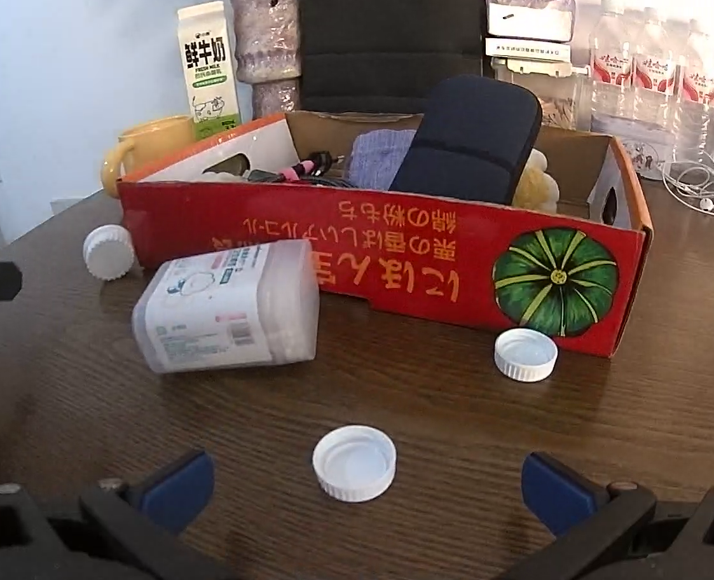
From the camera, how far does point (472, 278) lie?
0.733 feet

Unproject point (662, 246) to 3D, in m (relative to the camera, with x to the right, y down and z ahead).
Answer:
(0.247, -0.042, 0.327)

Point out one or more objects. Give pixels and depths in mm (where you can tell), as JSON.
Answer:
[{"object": "clear plastic tub", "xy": [227, 314]}, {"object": "dark pouch", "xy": [463, 140], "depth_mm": 268}, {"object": "red cardboard box", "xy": [405, 261], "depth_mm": 234}]

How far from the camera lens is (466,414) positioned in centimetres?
19.1

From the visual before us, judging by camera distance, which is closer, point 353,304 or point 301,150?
point 353,304

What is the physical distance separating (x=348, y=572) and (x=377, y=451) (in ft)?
0.155

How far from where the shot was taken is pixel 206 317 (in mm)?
201

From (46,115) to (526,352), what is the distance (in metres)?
1.371

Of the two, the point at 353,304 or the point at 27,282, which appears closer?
the point at 353,304

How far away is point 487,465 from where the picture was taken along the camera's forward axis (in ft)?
0.546

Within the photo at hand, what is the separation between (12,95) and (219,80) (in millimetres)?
1001

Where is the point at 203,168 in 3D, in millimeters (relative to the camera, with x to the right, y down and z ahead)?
(-129, -104, 375)

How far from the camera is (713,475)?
14.4 centimetres

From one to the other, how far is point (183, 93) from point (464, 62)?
23.31 inches

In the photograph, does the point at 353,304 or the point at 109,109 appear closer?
the point at 353,304

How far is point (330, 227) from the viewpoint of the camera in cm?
24.2

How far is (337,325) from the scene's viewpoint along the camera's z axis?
253mm

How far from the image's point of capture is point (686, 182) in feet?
1.511
